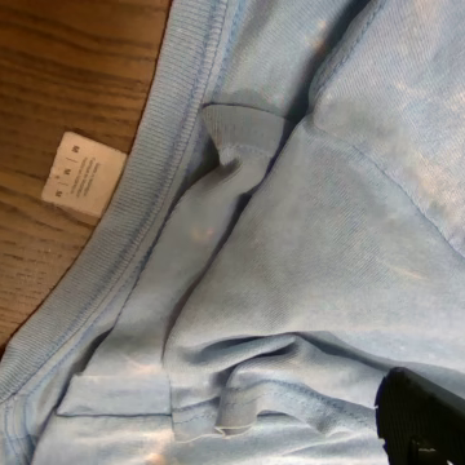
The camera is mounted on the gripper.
the cloth at (368, 247) distance from viewpoint (millimetres) = 145
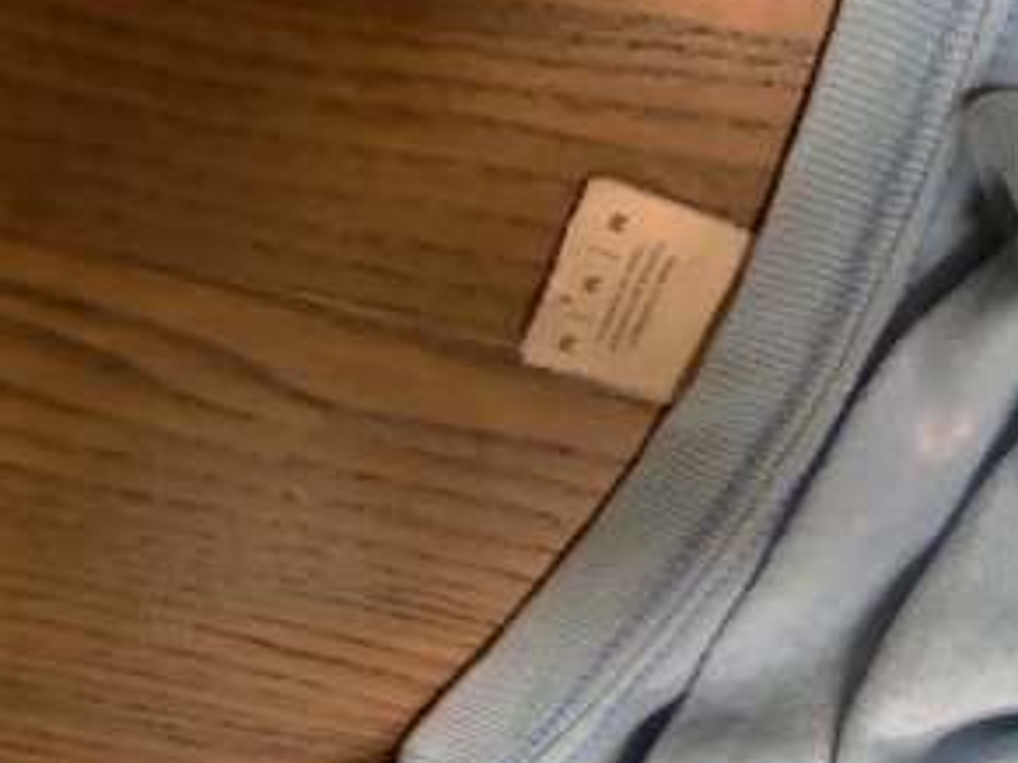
the white label at (648, 267) distance from viewpoint (millimetres) = 149
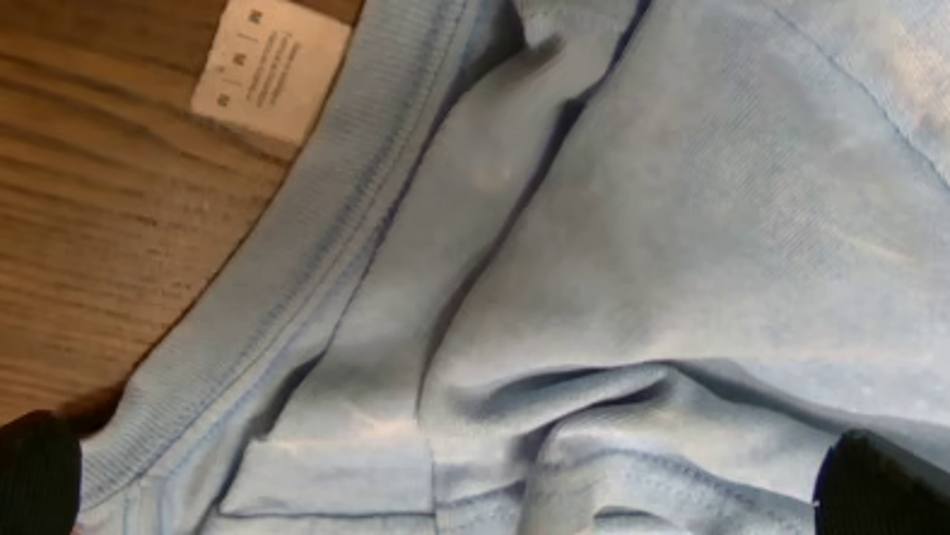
the white label at (276, 54) distance from viewpoint (millimetres) = 146
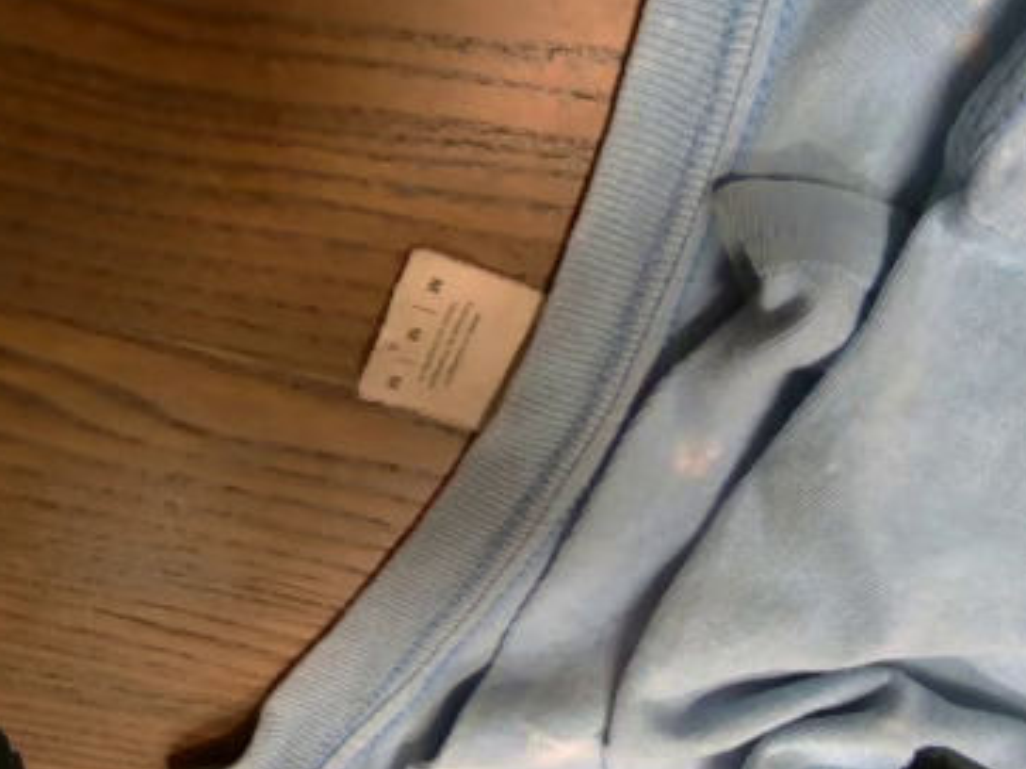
the cloth at (905, 484) distance from viewpoint (millimetres) = 165
